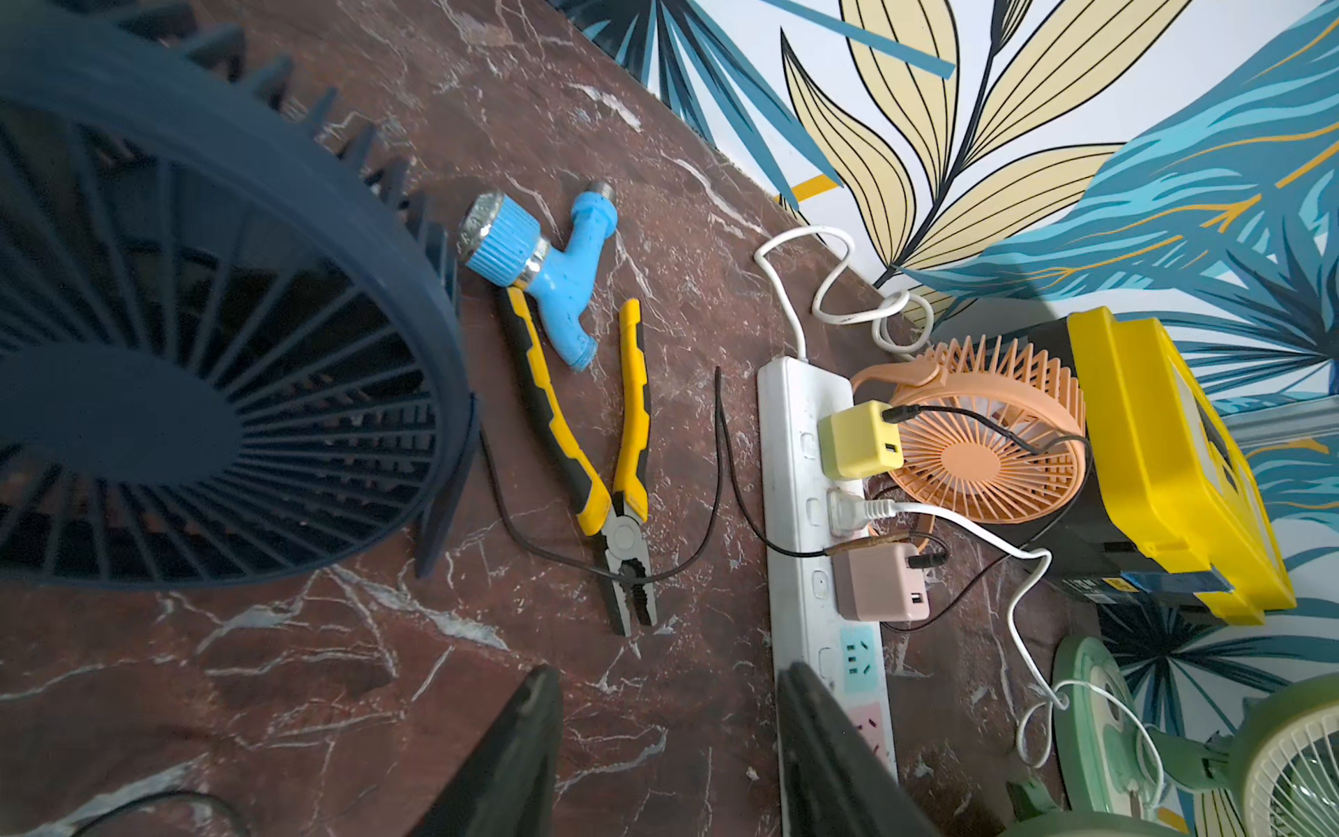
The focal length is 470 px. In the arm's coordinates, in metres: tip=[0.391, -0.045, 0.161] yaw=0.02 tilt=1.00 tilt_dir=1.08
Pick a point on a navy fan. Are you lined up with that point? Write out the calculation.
Navy fan: pixel (182, 363)
Going straight down, the gripper lands at: (467, 641)
Offset right in the picture ≈ -0.092 m
Offset up in the picture ≈ 0.058 m
Picture right, in the arm's axes = (cos(yaw), sin(yaw)) = (cos(0.02), sin(0.02)) = (1.000, 0.020)
Picture up, in the arm's axes = (-sin(yaw), cos(yaw)) = (-0.020, 1.000)
Move = offset right · picture right + offset up · picture up = -0.092 · (1.000, 0.020) + 0.058 · (-0.020, 1.000) = (-0.093, 0.056) m
New position = tip + move = (0.391, -0.045) + (-0.093, 0.056) = (0.298, 0.011) m
Distance to move = √((-0.093)² + 0.056²) = 0.109 m
Lined up (within 0.02 m)? 0.109 ≥ 0.02, so no
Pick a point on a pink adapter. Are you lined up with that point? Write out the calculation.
Pink adapter: pixel (881, 584)
Going straight down, the gripper lands at: (467, 641)
Offset right in the picture ≈ 0.213 m
Offset up in the picture ≈ 0.023 m
Picture right, in the arm's axes = (cos(yaw), sin(yaw)) = (cos(0.02), sin(0.02)) = (1.000, 0.020)
Picture up, in the arm's axes = (-sin(yaw), cos(yaw)) = (-0.020, 1.000)
Move = offset right · picture right + offset up · picture up = 0.213 · (1.000, 0.020) + 0.023 · (-0.020, 1.000) = (0.213, 0.027) m
New position = tip + move = (0.391, -0.045) + (0.213, 0.027) = (0.604, -0.018) m
Distance to move = √(0.213² + 0.027²) = 0.215 m
Lined up (within 0.02 m)? 0.215 ≥ 0.02, so no
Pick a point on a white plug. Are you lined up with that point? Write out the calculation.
White plug: pixel (846, 510)
Going straight down, the gripper lands at: (467, 641)
Offset right in the picture ≈ 0.215 m
Offset up in the picture ≈ 0.067 m
Picture right, in the arm's axes = (cos(yaw), sin(yaw)) = (cos(0.02), sin(0.02)) = (1.000, 0.020)
Picture up, in the arm's axes = (-sin(yaw), cos(yaw)) = (-0.020, 1.000)
Move = offset right · picture right + offset up · picture up = 0.215 · (1.000, 0.020) + 0.067 · (-0.020, 1.000) = (0.214, 0.071) m
New position = tip + move = (0.391, -0.045) + (0.214, 0.071) = (0.605, 0.026) m
Distance to move = √(0.214² + 0.071²) = 0.225 m
Lined up (within 0.02 m)? 0.225 ≥ 0.02, so no
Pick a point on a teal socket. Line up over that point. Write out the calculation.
Teal socket: pixel (859, 651)
Going straight down, the gripper lands at: (467, 641)
Offset right in the picture ≈ 0.236 m
Offset up in the picture ≈ -0.015 m
Picture right, in the arm's axes = (cos(yaw), sin(yaw)) = (cos(0.02), sin(0.02)) = (1.000, 0.020)
Picture up, in the arm's axes = (-sin(yaw), cos(yaw)) = (-0.020, 1.000)
Move = offset right · picture right + offset up · picture up = 0.236 · (1.000, 0.020) + (-0.015) · (-0.020, 1.000) = (0.236, -0.010) m
New position = tip + move = (0.391, -0.045) + (0.236, -0.010) = (0.627, -0.055) m
Distance to move = √(0.236² + (-0.010)²) = 0.236 m
Lined up to begin with (within 0.02 m)? 0.236 ≥ 0.02, so no
